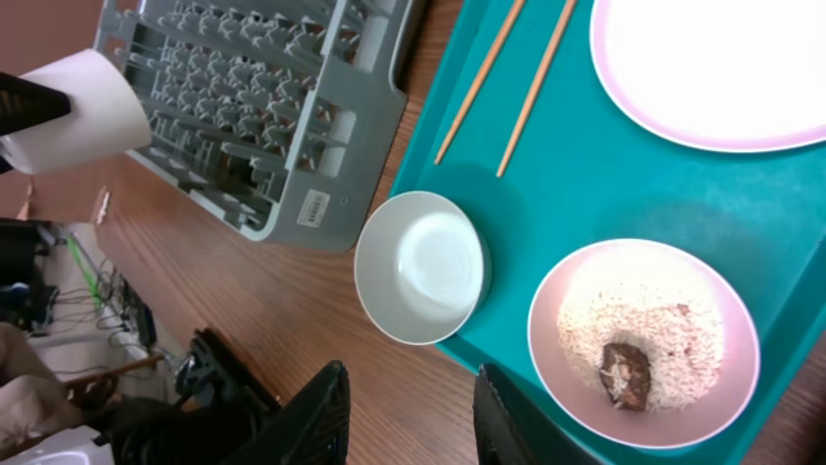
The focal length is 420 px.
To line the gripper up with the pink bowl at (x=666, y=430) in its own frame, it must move 13.6cm down.
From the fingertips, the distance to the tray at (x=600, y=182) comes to 25.8cm.
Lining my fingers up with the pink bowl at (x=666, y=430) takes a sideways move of 15.0cm to the right.
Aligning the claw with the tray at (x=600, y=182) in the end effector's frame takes 13.7cm to the right and 2.2cm down.
